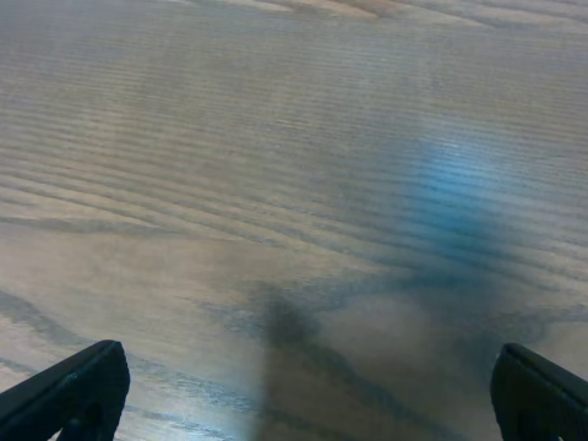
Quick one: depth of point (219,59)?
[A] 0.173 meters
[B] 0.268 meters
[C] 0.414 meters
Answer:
[B]
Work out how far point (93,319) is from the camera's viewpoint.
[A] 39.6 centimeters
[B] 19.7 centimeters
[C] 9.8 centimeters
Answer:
[B]
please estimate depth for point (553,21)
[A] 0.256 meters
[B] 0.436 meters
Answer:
[A]
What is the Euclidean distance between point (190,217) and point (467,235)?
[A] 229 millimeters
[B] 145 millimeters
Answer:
[B]
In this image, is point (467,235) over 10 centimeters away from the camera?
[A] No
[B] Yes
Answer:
[B]
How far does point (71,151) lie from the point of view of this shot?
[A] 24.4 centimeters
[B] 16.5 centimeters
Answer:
[A]
